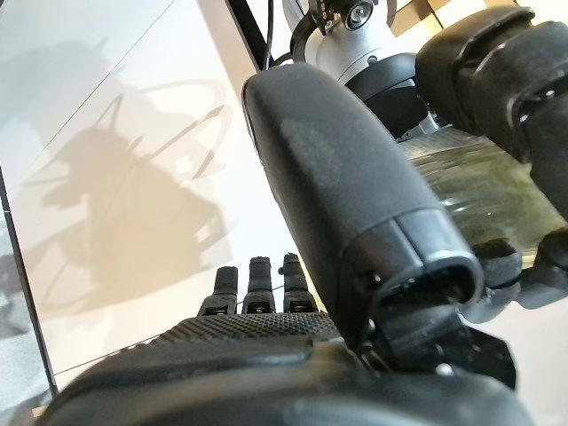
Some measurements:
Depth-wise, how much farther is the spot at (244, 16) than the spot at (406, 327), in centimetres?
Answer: 27.1 cm
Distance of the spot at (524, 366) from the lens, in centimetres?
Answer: 24.3 cm
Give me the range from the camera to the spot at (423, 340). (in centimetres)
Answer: 5.1 cm
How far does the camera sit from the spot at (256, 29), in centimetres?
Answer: 31.6 cm
